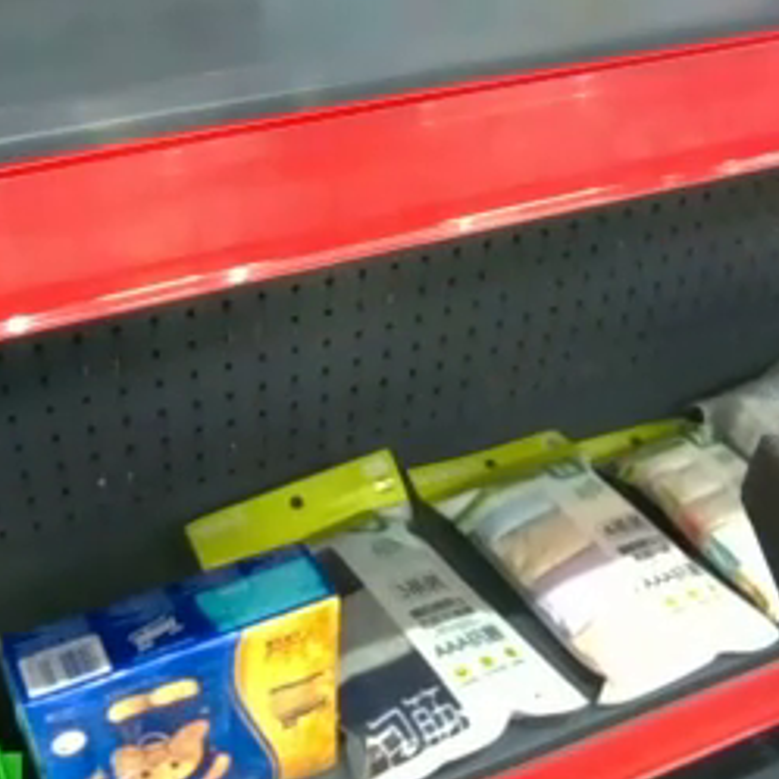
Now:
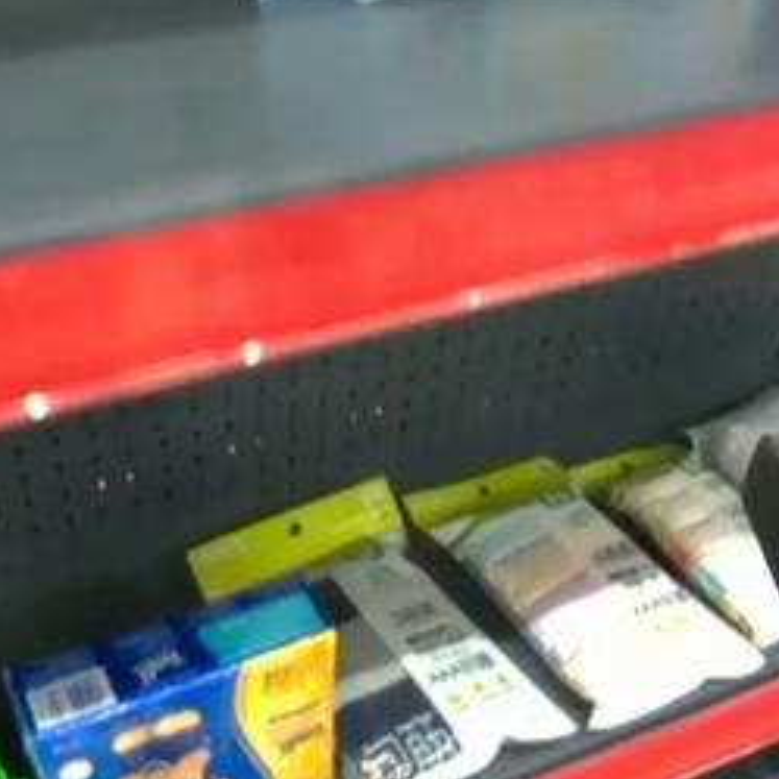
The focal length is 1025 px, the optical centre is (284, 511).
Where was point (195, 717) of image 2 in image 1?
[193, 687]
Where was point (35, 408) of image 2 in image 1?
[18, 329]
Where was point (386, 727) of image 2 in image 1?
[391, 701]
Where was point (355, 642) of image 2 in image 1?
[359, 615]
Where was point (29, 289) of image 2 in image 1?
[9, 199]
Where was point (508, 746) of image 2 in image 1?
[517, 720]
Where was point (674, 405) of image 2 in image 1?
[683, 380]
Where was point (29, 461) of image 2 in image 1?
[23, 430]
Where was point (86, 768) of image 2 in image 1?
[79, 738]
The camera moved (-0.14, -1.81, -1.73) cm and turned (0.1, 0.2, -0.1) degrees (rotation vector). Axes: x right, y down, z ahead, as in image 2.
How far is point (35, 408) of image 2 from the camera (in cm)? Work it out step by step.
Same point in image 1: (18, 329)
Lens distortion: small
With the camera's turn undone = (18, 329) rotated by (-0.1, -0.2, 0.1) degrees = (15, 330)
Parallax in y = 330 - 408 = -78 px
Pixels from centre = 330 - 511 = -181 px
Depth = (focal length * move down - pixels from centre * move ahead) / parallax = (1025 * (-1.81) - (-181) * (-1.73)) / (-78) = (-1855.25 - 313.13) / (-78) = -2168.38 / (-78) = 27.8 cm
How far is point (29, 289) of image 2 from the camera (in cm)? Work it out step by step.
Same point in image 1: (9, 199)
Lens distortion: small
With the camera's turn undone = (9, 199) rotated by (-0.1, -0.2, 0.1) degrees = (6, 200)
Parallax in y = 200 - 289 = -89 px
Pixels from centre = 200 - 511 = -311 px
Depth = (focal length * move down - pixels from centre * move ahead) / parallax = (1025 * (-1.81) - (-311) * (-1.73)) / (-89) = (-1855.25 - 538.03) / (-89) = -2393.28 / (-89) = 26.9 cm
